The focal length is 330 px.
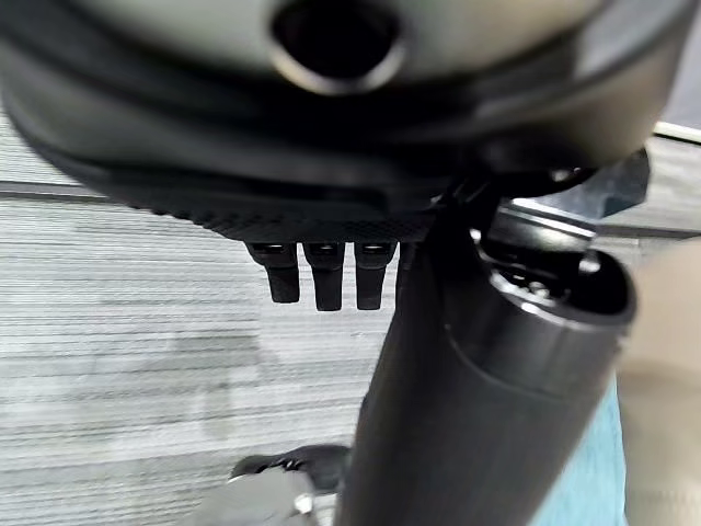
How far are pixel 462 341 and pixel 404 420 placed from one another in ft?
0.088

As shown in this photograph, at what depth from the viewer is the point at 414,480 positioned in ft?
0.255

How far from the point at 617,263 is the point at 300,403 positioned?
59.8 cm

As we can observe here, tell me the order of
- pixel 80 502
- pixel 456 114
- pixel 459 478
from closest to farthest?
1. pixel 456 114
2. pixel 459 478
3. pixel 80 502

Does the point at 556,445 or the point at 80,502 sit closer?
the point at 556,445

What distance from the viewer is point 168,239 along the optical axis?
0.594m

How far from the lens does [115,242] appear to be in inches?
22.58

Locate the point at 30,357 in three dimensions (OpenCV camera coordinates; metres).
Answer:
(-0.526, 0.128, 0.514)

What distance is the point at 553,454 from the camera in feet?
0.221

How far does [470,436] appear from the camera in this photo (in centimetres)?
6.7

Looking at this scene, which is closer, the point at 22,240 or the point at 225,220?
the point at 225,220

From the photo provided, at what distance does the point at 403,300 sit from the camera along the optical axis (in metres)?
0.079

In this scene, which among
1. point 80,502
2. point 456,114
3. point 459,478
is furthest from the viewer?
point 80,502

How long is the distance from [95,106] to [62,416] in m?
0.677

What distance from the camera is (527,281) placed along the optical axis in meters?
0.064

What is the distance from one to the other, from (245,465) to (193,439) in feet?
0.565

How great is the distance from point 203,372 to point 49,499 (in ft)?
0.888

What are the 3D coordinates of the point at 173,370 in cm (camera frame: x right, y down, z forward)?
(-32.4, 15.9, 55.8)

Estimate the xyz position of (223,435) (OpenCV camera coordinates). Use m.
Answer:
(-0.239, 0.267, 0.557)

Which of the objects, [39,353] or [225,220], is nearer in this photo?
[225,220]

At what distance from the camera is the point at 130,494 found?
51.4 centimetres

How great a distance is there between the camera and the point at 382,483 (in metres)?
0.085

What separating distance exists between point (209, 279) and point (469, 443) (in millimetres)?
609
